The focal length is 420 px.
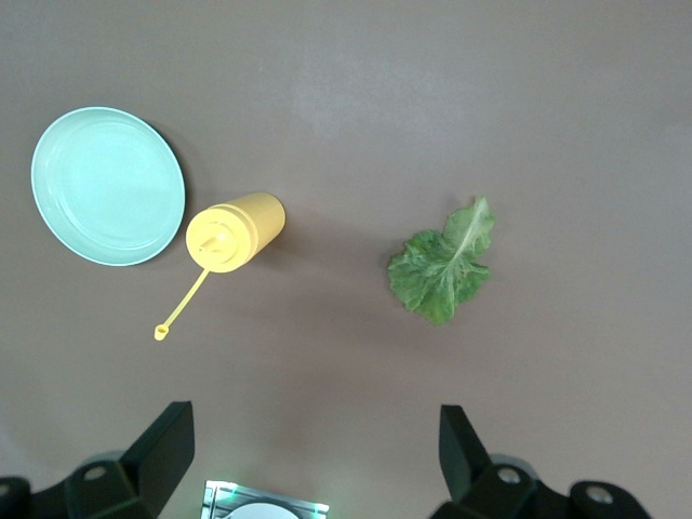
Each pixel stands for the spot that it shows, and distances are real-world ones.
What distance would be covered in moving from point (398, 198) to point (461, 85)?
0.496ft

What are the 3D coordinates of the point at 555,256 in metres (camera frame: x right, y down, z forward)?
(0.267, -0.006, 0.538)

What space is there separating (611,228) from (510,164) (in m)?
0.15

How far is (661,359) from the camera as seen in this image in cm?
56.3

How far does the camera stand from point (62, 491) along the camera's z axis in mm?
102

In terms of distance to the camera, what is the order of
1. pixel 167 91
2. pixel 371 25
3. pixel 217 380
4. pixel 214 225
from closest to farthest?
pixel 214 225 → pixel 371 25 → pixel 167 91 → pixel 217 380

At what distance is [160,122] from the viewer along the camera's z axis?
0.53 meters

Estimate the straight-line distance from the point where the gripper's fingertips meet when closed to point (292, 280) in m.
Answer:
0.41

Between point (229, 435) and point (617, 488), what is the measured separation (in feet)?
2.05

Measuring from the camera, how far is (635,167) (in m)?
0.51

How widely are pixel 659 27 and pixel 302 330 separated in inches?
22.04

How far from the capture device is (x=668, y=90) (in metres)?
0.48

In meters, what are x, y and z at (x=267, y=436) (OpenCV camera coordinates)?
(-0.122, 0.264, 0.628)

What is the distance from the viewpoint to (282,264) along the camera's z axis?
1.841 ft

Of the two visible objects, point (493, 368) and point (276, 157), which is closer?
point (276, 157)

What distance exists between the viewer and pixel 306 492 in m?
0.65

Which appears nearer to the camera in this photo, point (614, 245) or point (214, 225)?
point (214, 225)

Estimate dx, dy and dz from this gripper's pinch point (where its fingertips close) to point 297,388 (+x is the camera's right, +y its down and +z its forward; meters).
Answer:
(-0.063, 0.125, 0.441)

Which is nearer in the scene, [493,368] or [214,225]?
[214,225]

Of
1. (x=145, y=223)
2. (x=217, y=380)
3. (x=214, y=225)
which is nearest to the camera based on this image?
(x=214, y=225)

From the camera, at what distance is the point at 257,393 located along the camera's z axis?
0.61 m

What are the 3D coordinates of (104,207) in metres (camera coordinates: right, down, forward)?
(-0.324, -0.072, 0.552)

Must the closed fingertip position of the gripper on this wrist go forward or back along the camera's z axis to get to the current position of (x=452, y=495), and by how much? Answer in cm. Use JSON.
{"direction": "back", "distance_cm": 3.5}

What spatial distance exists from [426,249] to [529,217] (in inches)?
5.31

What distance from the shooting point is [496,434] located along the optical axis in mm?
605

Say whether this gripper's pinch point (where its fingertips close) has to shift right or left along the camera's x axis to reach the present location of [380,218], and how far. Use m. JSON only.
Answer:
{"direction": "right", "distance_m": 0.051}

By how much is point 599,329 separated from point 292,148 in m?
0.47
